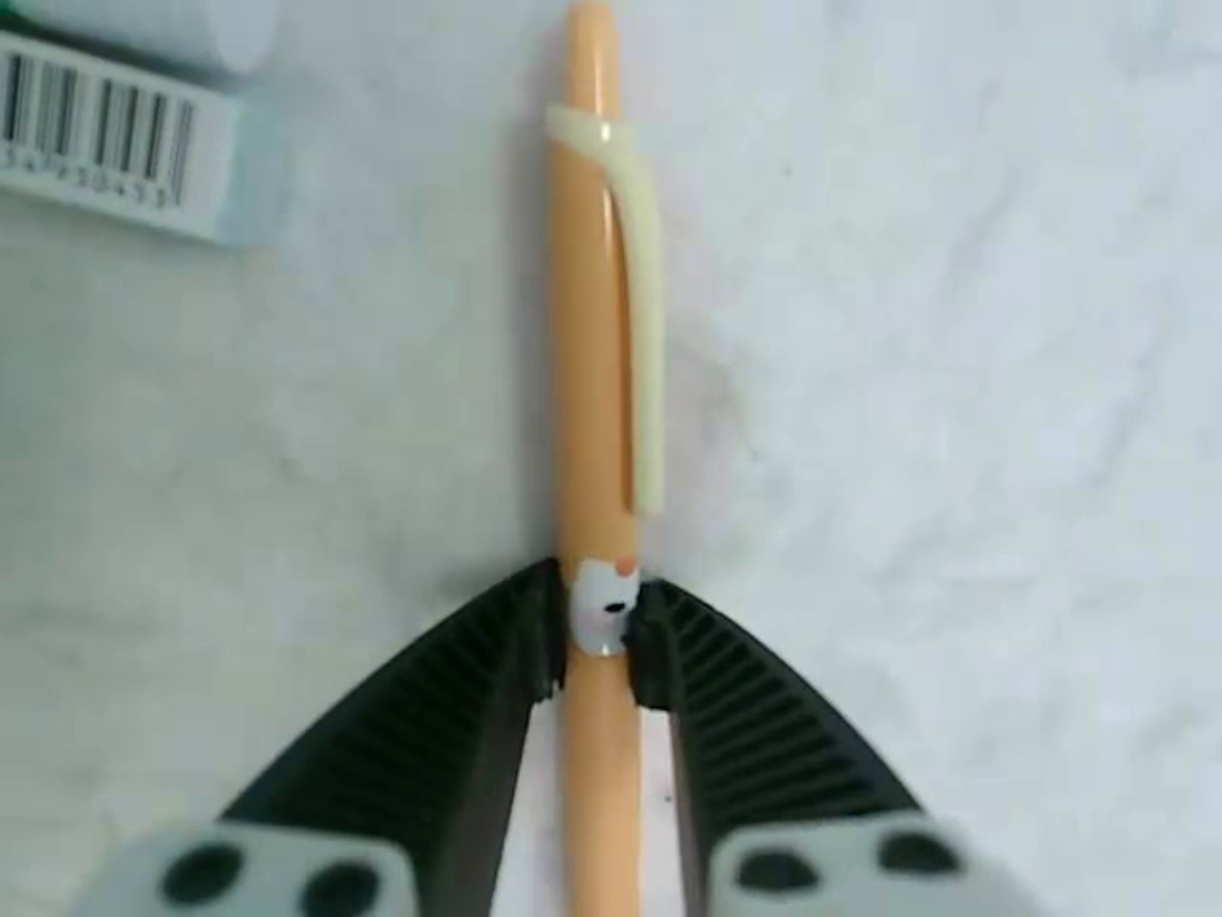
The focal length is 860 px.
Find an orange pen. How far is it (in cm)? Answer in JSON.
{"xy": [594, 344], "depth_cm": 11.9}
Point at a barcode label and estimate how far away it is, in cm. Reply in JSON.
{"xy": [115, 125], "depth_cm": 10.6}
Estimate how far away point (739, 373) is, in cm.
12.7
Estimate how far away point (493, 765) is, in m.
0.099
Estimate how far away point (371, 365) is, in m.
0.124
